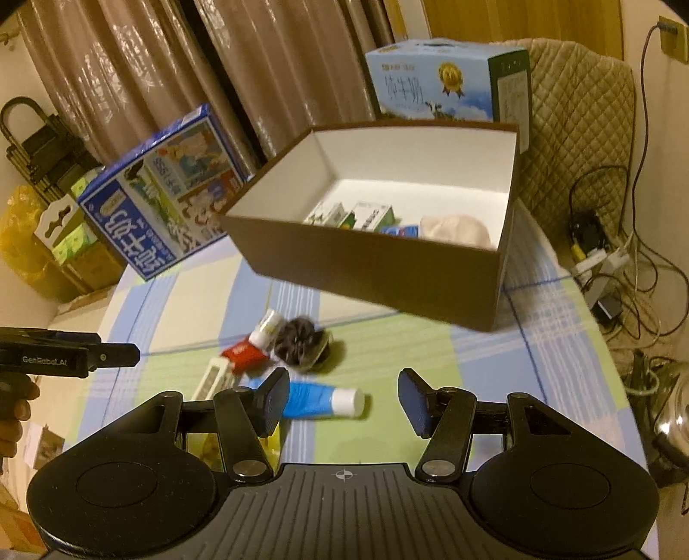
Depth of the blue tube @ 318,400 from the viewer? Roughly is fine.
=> That's 30 centimeters.
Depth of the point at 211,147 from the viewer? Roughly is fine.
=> That's 43 centimeters.
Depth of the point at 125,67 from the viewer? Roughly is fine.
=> That's 100 centimeters.
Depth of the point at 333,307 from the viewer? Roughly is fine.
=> That's 39 centimeters.
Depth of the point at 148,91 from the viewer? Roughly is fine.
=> That's 109 centimeters.
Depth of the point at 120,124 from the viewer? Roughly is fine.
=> That's 121 centimeters.
